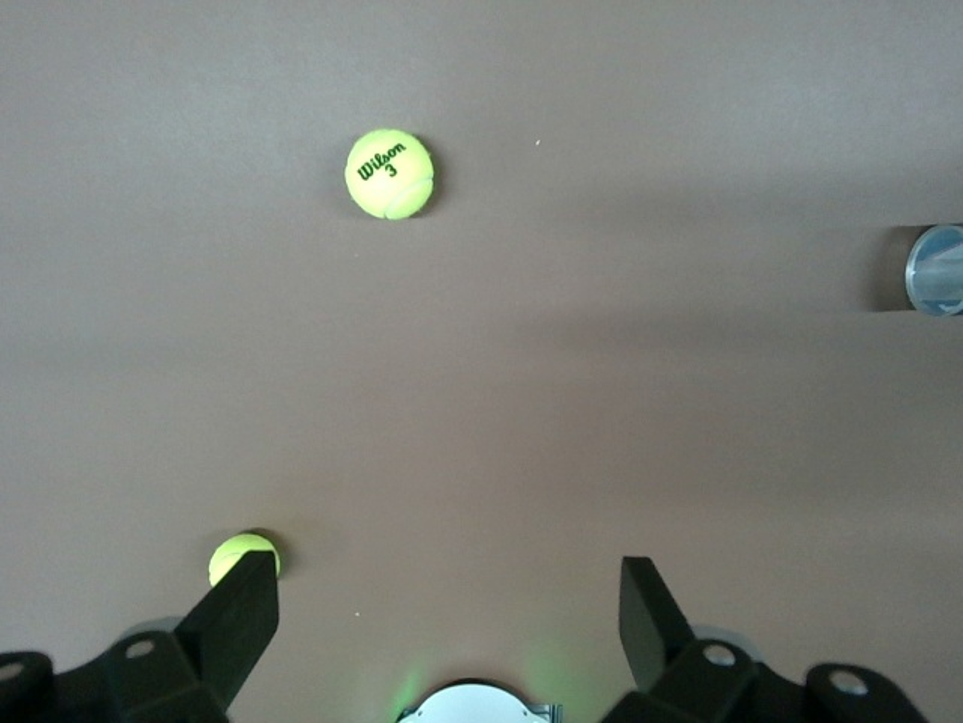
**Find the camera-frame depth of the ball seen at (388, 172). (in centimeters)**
roughly 43.6 cm

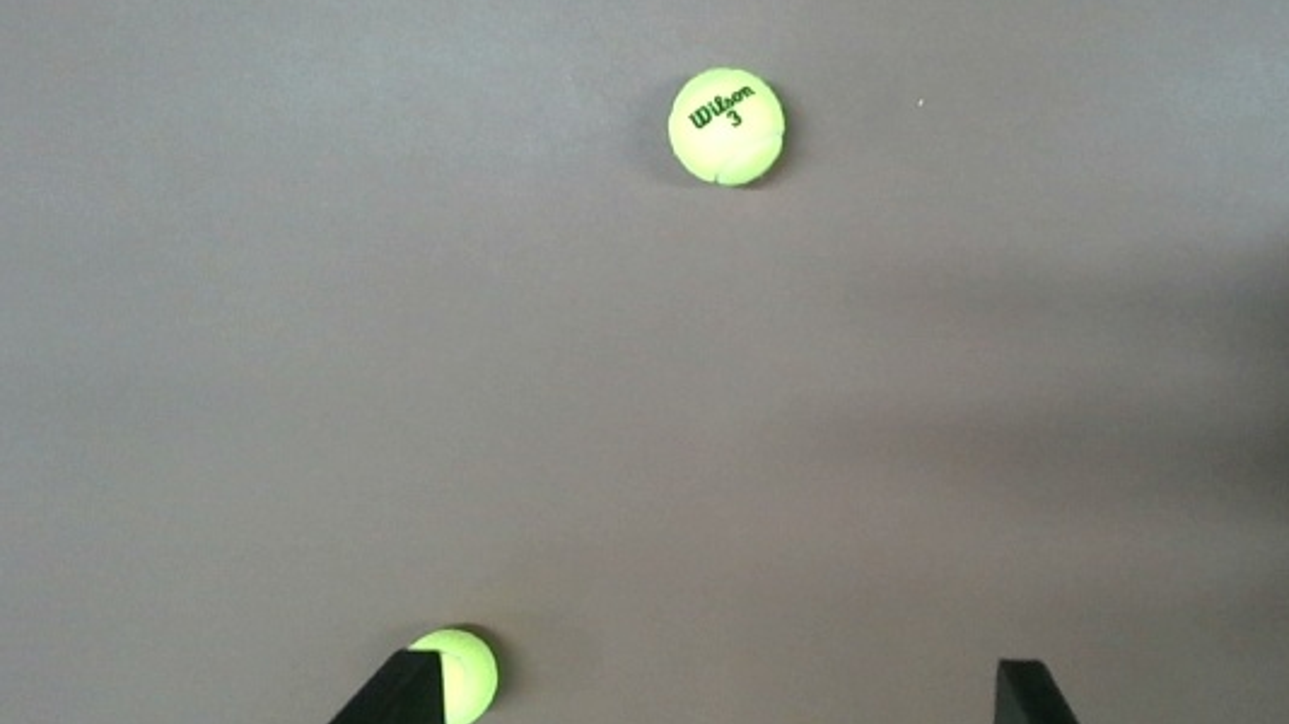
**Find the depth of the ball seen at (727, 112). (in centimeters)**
roughly 53.7 cm

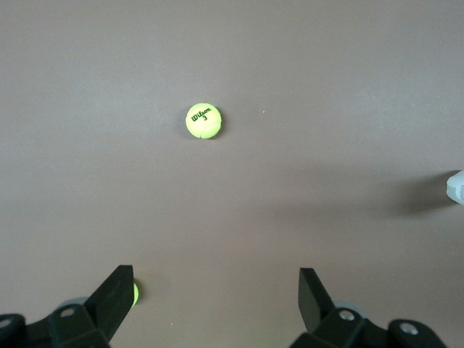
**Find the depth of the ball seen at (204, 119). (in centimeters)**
roughly 52.5 cm

